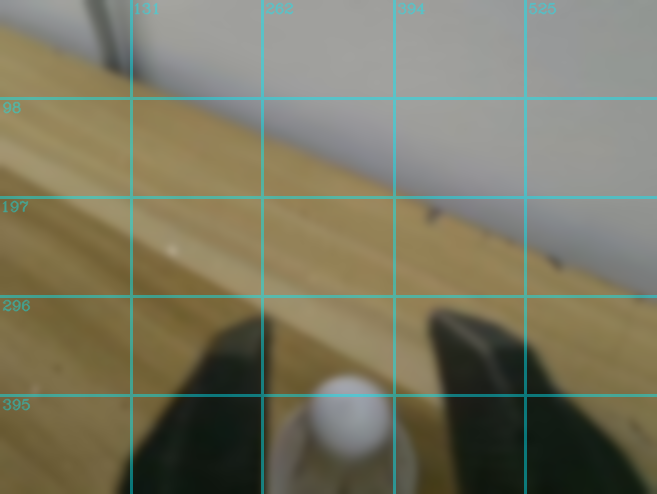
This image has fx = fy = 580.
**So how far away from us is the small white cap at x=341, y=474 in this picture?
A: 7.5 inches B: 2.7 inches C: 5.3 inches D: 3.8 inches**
D

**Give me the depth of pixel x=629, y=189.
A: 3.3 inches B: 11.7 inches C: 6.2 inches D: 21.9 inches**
C

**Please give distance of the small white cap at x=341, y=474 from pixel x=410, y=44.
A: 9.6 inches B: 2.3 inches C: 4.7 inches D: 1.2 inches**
C

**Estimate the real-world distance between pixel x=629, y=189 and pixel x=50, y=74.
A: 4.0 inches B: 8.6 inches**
B

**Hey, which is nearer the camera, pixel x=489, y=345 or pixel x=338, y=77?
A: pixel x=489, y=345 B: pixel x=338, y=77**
A

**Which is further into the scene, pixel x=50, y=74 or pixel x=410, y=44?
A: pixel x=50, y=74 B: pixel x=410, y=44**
A

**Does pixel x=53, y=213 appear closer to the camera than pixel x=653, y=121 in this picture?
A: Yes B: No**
B

